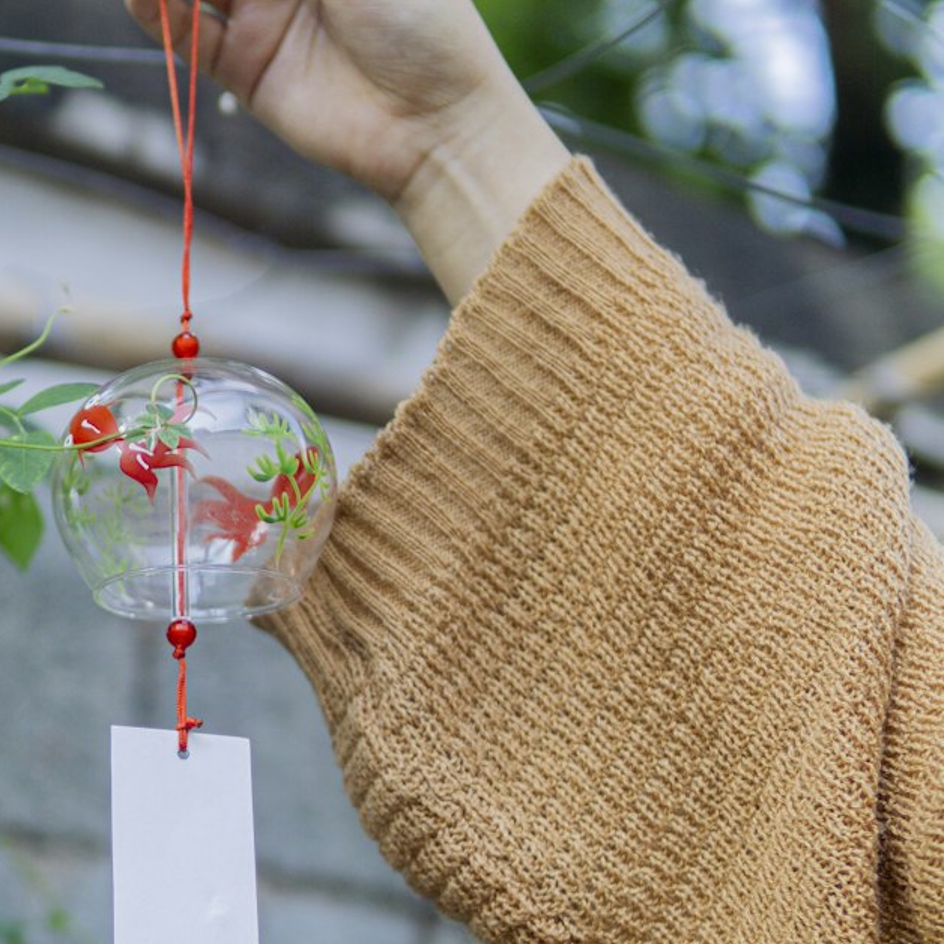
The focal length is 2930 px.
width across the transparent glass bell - 3.1 in
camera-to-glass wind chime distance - 32.8 in
